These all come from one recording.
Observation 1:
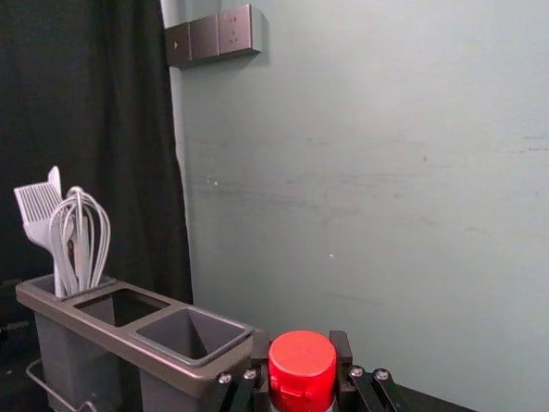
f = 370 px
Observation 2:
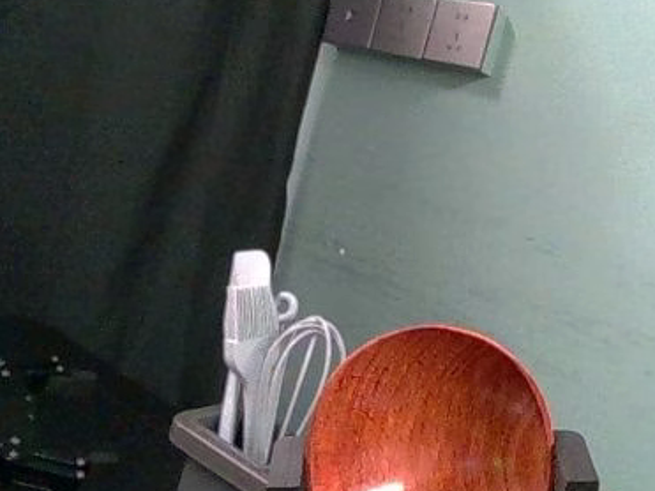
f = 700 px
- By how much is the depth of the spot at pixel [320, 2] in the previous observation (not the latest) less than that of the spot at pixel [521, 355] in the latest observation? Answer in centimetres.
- 17.6 cm
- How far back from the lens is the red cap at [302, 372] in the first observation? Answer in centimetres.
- 12.8 cm
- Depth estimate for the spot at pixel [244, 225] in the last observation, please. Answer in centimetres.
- 103.3 cm
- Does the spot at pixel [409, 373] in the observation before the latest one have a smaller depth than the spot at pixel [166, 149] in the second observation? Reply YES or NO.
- YES
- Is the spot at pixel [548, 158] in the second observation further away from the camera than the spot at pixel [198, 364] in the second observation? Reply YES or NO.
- NO
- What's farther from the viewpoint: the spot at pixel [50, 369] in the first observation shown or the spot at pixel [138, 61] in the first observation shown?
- The spot at pixel [138, 61] in the first observation shown
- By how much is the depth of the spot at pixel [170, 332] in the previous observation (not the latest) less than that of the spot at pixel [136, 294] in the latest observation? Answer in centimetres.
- 74.6 cm
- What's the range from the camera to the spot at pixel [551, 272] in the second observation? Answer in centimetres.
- 84.8 cm
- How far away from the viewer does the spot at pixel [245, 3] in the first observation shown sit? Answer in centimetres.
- 78.2 cm
